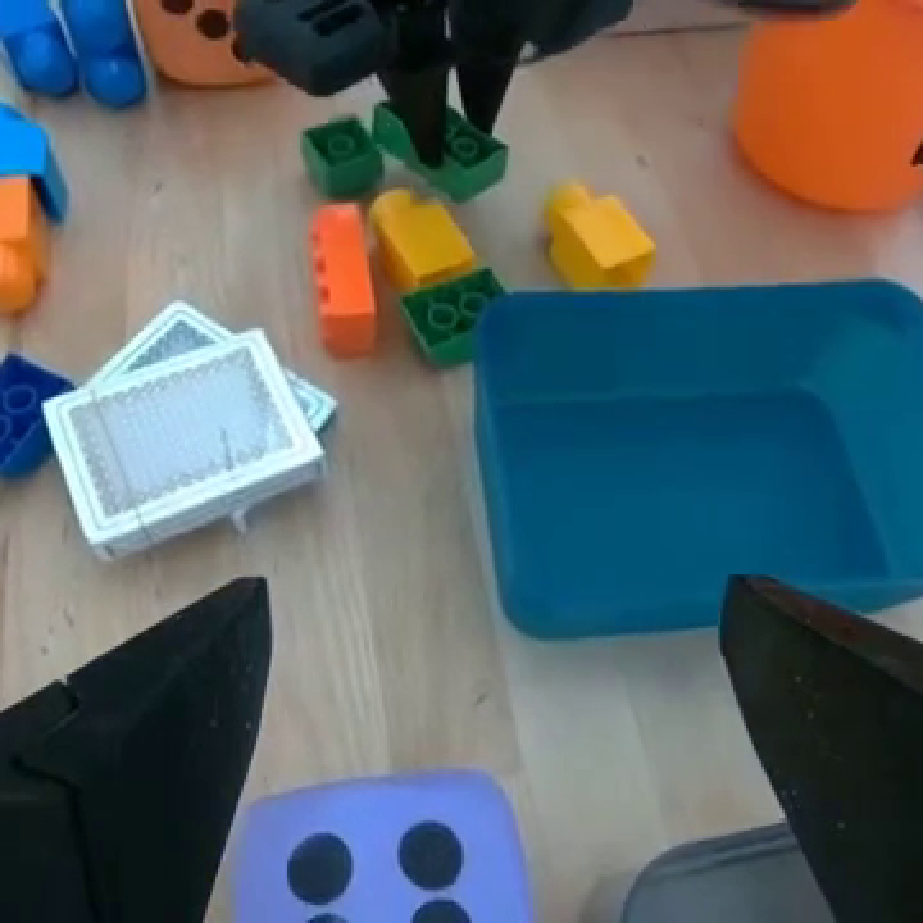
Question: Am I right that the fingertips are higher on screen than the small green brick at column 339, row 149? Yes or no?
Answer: No.

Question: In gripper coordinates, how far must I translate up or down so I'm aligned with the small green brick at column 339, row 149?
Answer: 5.9 cm up.

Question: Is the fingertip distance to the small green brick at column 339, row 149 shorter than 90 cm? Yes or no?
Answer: Yes.

